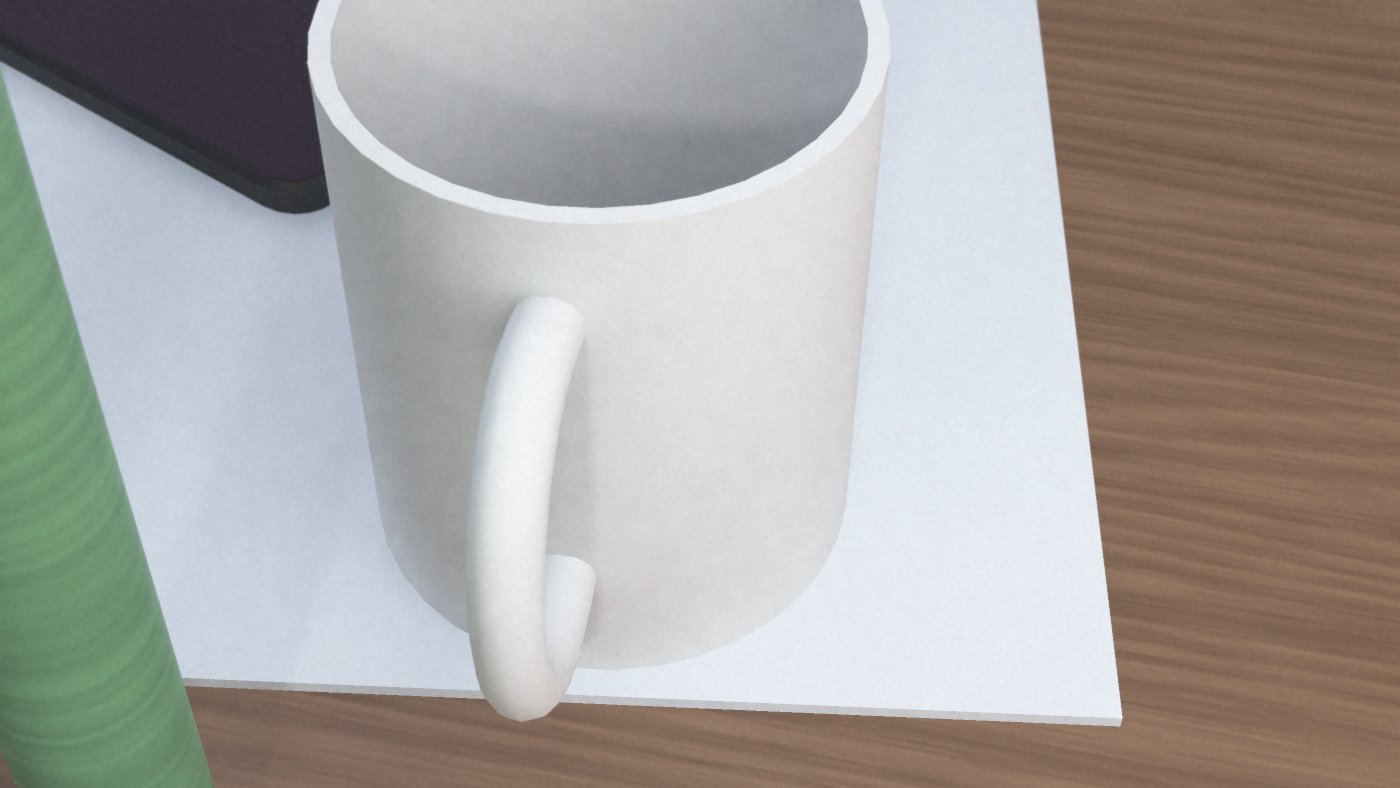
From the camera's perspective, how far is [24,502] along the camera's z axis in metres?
0.217

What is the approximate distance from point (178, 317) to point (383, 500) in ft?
0.237

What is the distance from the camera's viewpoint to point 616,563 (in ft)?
0.976

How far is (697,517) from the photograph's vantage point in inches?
11.56

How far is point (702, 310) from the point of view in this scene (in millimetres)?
263

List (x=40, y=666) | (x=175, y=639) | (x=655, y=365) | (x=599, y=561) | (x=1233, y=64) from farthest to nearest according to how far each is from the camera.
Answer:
(x=1233, y=64)
(x=175, y=639)
(x=599, y=561)
(x=655, y=365)
(x=40, y=666)

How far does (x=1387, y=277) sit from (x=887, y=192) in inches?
3.80

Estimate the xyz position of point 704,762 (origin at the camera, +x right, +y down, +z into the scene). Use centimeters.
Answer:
(0.1, 5.6, 30.8)

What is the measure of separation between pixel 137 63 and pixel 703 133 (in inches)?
5.50

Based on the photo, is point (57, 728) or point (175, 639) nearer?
point (57, 728)

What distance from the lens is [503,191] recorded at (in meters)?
0.339

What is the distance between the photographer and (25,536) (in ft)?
0.721

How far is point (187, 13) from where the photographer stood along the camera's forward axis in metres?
0.420

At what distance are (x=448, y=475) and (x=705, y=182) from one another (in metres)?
0.076

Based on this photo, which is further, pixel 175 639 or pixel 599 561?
pixel 175 639

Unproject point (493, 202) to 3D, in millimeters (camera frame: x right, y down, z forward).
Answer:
(-26, -24, 252)

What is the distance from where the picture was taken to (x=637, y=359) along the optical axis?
267 mm
